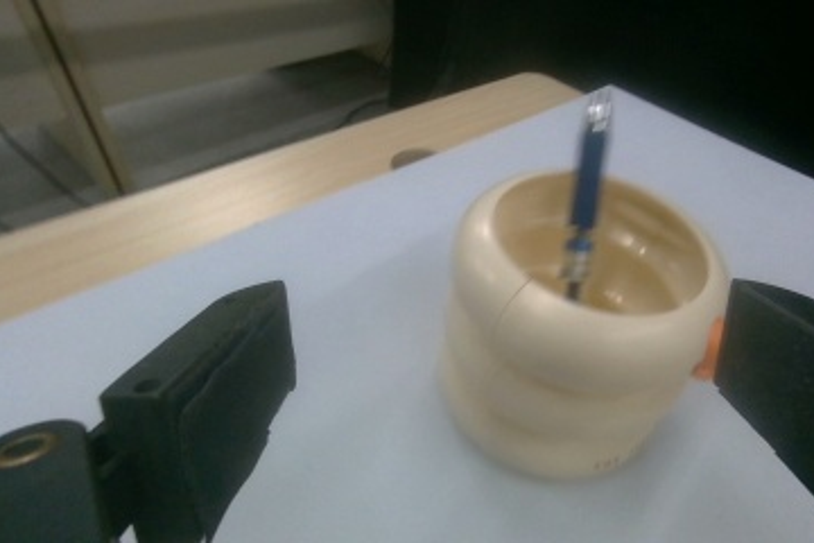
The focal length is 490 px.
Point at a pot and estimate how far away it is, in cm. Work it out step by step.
Position in the image: (543, 374)
Edges: (449, 309), (704, 346)
Apparent size = √((704 − 449)² + (346 − 309)²) = 258 px
Physical size ≈ 8.9 cm
Distance = focal length × physical size / apparent size = 490 × 8.9 / 258 = 16.9 cm
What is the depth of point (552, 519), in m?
0.20
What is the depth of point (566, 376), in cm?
15.7
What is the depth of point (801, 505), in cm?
21.4
